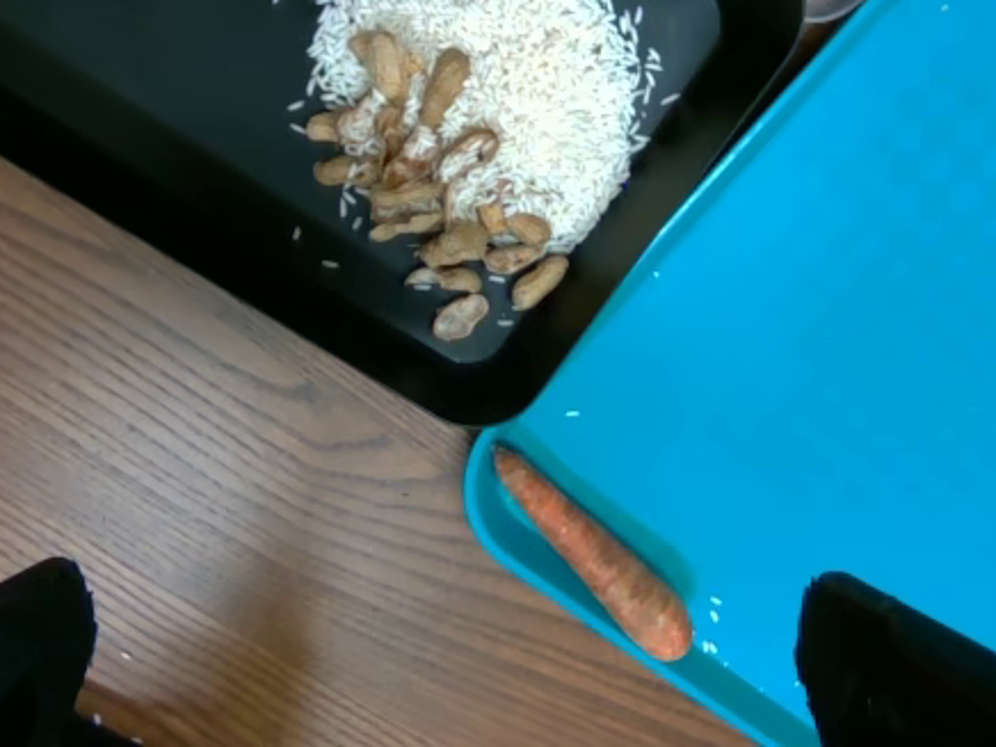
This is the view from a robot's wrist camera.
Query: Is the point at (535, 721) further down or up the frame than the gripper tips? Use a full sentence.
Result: The point at (535, 721) is further down in the frame.
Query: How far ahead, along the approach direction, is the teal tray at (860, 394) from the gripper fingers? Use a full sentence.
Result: Projected onto the approach axis, the distance from the fingertips to the teal tray at (860, 394) comes to 0.199 meters.
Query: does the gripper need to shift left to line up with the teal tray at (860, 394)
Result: No.
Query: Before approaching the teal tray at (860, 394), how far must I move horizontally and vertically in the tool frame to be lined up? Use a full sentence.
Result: To line the gripper up with the teal tray at (860, 394) in its own frame, it should move 0.174 meters to the right and 0.087 meters down.
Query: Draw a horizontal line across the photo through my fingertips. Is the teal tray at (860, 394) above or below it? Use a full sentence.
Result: The teal tray at (860, 394) appears above the fingertips in the photo.
